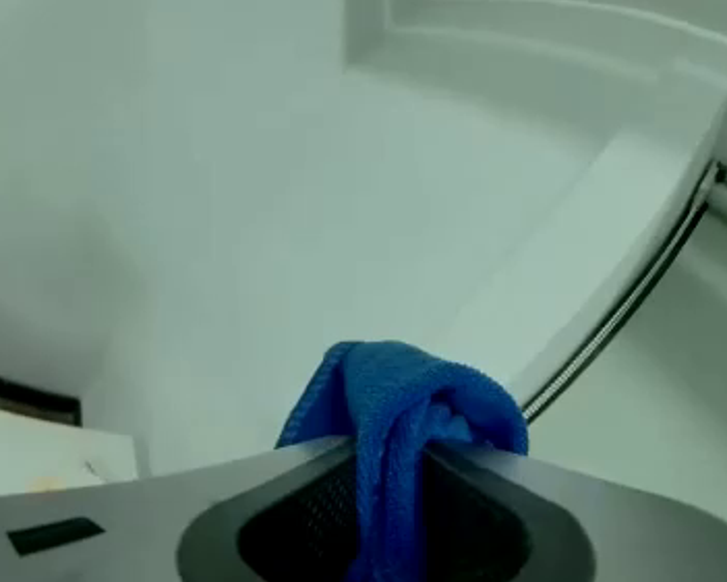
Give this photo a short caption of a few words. Gripper holding a blue cloth near pale surfaces
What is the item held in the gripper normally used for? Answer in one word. Cleaning
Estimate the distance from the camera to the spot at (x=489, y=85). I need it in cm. 44.8 cm
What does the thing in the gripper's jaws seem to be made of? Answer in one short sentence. It seems to be made of soft, woven fabric.
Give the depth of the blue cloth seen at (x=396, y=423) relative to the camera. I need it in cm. 9.7 cm
